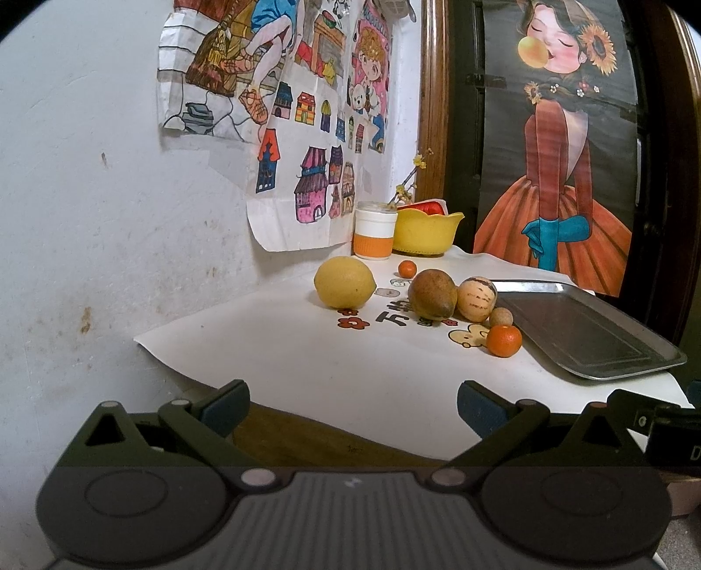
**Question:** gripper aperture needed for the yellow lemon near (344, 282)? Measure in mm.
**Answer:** 60 mm.

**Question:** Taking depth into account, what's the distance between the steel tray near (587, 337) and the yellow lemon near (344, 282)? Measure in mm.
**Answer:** 295 mm.

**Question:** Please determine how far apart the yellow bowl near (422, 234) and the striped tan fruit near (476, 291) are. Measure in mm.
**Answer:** 363 mm.

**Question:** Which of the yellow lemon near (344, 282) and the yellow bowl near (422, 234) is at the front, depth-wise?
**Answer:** The yellow lemon.

